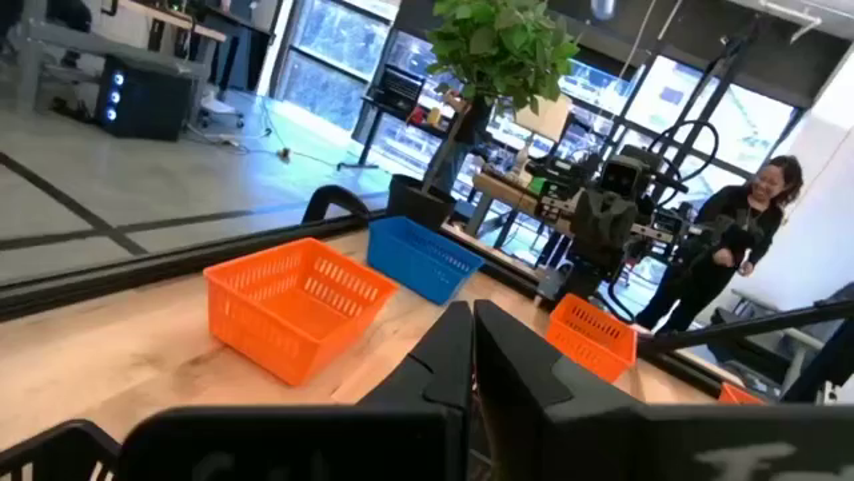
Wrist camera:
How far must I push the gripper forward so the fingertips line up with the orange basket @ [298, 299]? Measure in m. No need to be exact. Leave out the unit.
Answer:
0.30
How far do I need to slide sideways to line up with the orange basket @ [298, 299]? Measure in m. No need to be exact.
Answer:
0.15 left
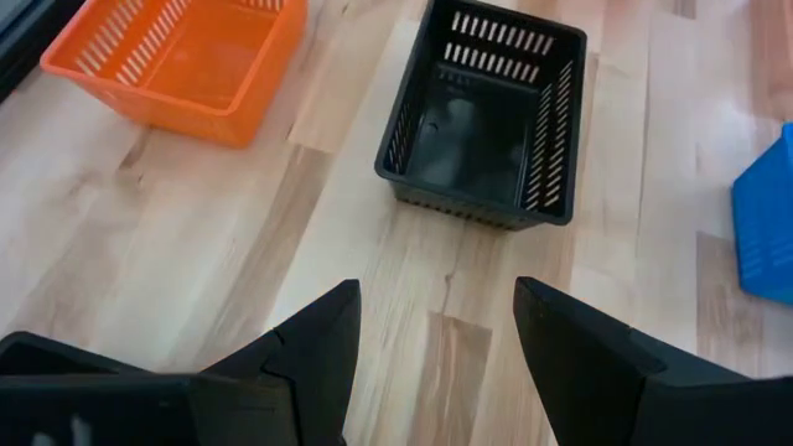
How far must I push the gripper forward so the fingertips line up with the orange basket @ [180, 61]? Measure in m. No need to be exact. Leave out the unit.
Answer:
0.22
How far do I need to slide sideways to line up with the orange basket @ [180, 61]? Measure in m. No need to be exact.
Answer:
0.17 left
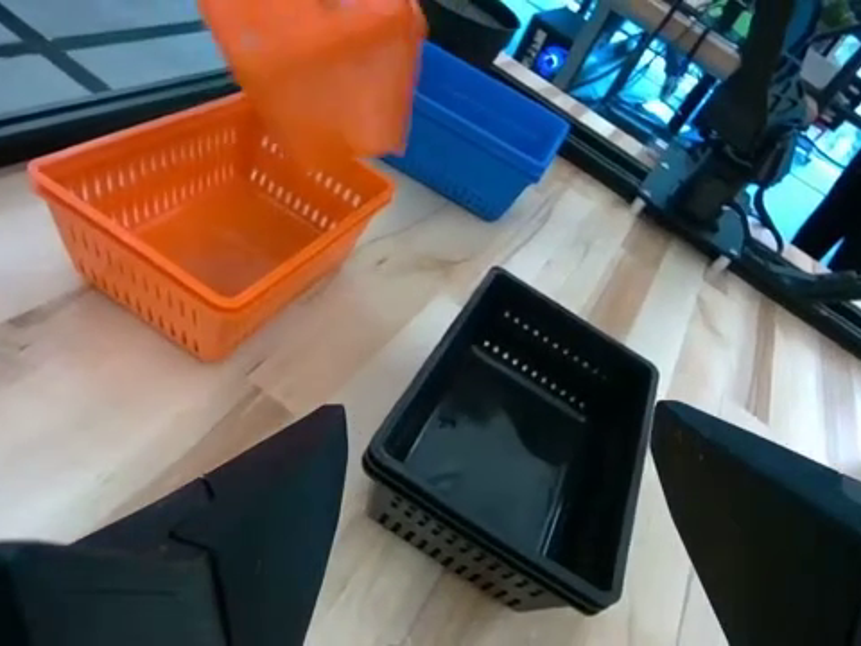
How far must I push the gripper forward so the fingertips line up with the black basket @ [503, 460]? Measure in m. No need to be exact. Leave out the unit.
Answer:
0.18
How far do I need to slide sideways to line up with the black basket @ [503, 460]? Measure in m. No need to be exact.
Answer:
0.02 right
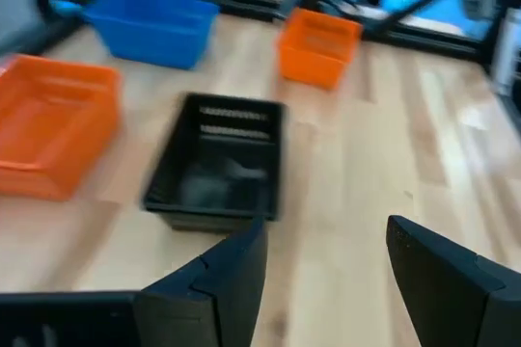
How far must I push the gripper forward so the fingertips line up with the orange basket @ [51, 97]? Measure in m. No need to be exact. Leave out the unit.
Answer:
0.27
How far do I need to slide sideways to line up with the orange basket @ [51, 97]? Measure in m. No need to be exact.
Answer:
0.30 left
